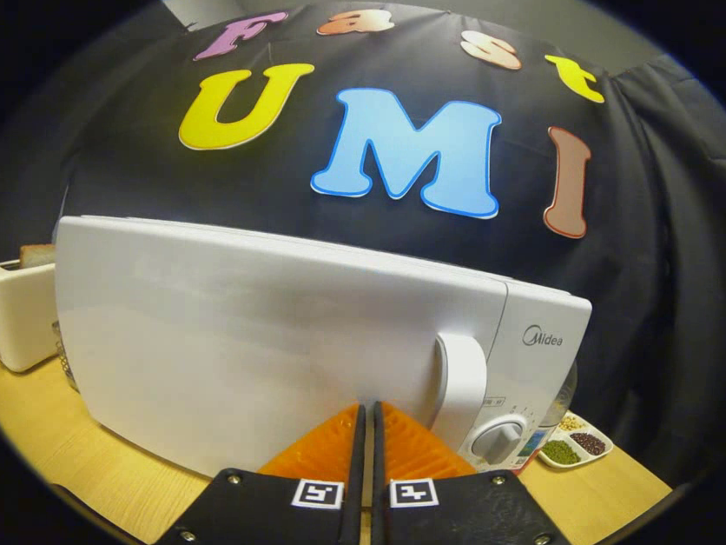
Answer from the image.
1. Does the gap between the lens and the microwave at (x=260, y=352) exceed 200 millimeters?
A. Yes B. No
B. No
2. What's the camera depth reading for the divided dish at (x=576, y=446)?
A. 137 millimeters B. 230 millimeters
B. 230 millimeters
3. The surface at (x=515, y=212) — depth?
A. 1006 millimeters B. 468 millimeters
B. 468 millimeters
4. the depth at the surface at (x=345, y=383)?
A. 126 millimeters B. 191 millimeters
A. 126 millimeters
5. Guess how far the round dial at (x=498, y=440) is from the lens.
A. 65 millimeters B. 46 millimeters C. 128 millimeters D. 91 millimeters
C. 128 millimeters
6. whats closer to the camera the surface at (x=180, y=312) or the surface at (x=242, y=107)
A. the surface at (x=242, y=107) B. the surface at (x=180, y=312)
B. the surface at (x=180, y=312)
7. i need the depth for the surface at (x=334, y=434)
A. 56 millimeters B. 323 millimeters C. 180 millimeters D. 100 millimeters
D. 100 millimeters
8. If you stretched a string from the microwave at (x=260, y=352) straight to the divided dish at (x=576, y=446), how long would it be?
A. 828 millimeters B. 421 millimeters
B. 421 millimeters
